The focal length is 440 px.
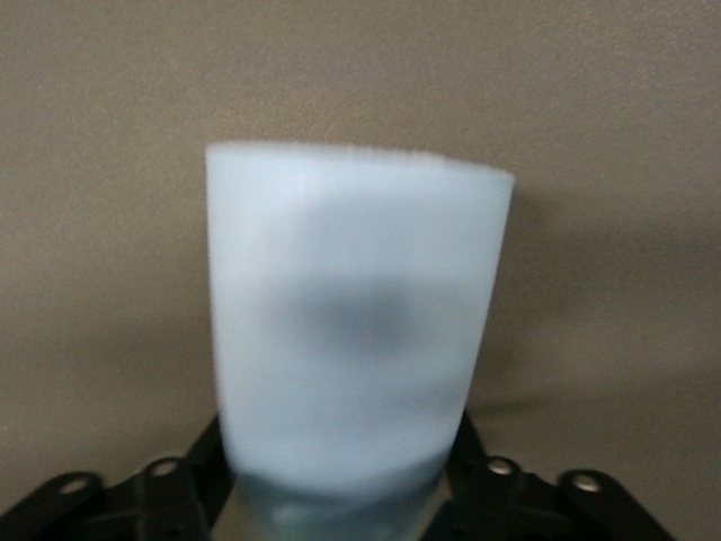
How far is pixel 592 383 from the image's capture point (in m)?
0.15

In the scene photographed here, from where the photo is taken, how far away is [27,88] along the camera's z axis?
17.0 centimetres

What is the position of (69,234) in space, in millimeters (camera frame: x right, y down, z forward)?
(-122, -15, 179)

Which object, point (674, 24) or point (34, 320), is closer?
point (674, 24)

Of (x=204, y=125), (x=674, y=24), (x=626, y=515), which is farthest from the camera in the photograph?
(x=204, y=125)

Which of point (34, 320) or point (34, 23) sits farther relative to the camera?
point (34, 320)

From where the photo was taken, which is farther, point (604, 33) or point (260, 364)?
point (604, 33)

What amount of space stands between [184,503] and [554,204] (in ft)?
0.44

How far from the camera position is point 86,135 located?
169 mm

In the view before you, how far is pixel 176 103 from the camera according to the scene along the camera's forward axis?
16.0cm

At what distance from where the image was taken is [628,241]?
14.2cm

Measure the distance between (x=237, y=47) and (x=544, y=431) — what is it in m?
0.18

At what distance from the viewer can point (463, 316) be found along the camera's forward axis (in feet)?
0.33

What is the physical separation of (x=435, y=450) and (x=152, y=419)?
5.30 inches

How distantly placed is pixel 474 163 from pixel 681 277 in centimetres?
7.7

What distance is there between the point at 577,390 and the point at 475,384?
0.04 metres

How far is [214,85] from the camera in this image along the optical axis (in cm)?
15.7

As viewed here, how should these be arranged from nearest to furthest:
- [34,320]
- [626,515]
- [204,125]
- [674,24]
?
[626,515] < [674,24] < [204,125] < [34,320]

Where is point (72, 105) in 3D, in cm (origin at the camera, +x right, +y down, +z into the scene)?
(-11.3, -6.5, 16.8)

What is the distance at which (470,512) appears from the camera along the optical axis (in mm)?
87

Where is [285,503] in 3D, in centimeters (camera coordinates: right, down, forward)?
(-2.0, 5.9, 11.0)

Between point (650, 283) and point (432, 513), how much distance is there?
0.335ft

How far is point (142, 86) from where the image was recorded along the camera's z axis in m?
0.16
